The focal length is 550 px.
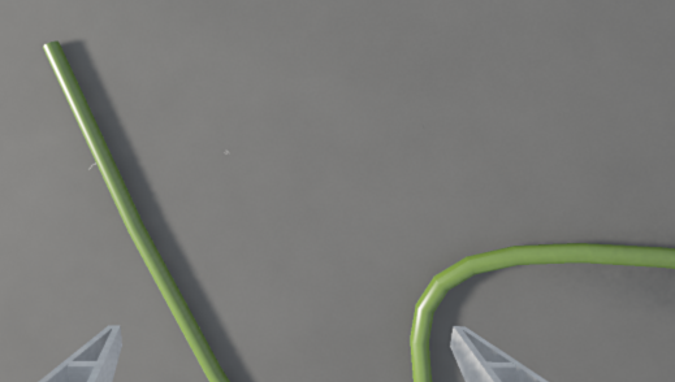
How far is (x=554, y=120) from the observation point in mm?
184

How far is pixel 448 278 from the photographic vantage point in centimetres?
18.8

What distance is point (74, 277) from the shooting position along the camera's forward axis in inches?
8.01

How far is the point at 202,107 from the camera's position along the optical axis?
0.190 m

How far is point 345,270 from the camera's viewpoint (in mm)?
196

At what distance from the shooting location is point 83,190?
0.650ft

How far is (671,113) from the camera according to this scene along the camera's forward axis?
0.182 meters

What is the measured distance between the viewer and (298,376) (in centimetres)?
20.3
